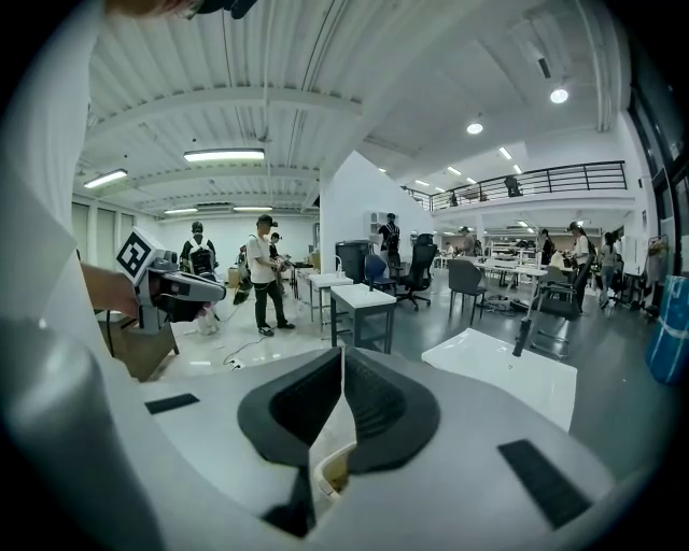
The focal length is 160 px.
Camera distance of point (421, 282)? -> 225.7 cm
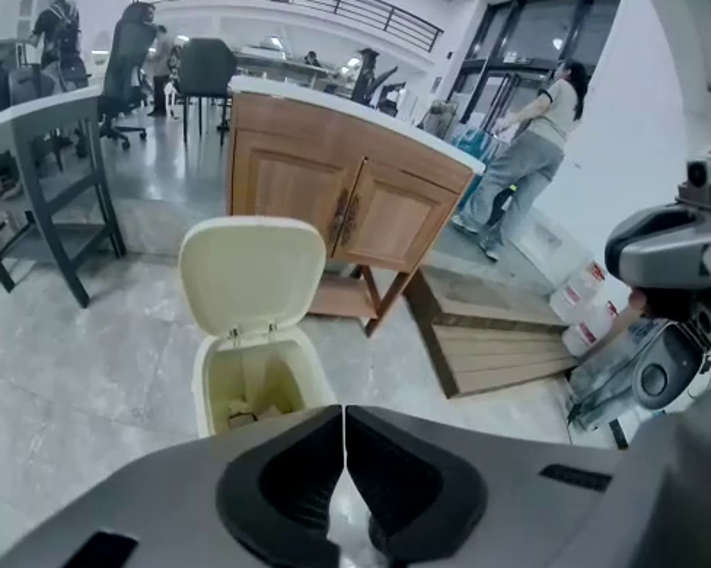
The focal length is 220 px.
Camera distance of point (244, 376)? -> 45.5 cm
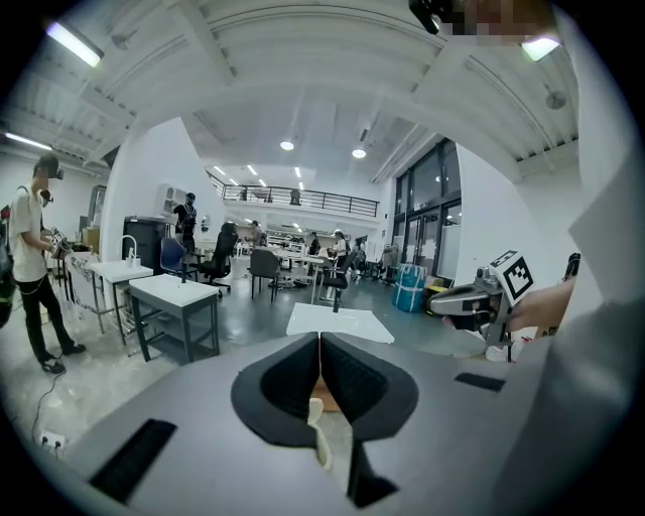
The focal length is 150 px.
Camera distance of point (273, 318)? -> 176.0 cm
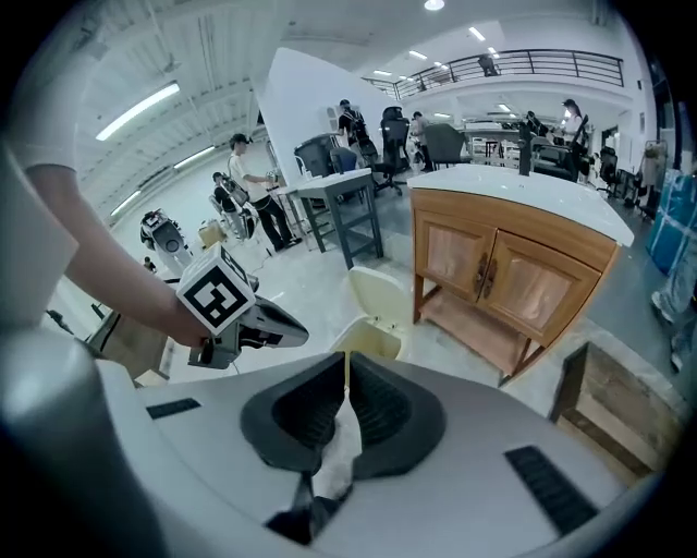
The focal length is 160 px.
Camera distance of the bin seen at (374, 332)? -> 58.5 cm
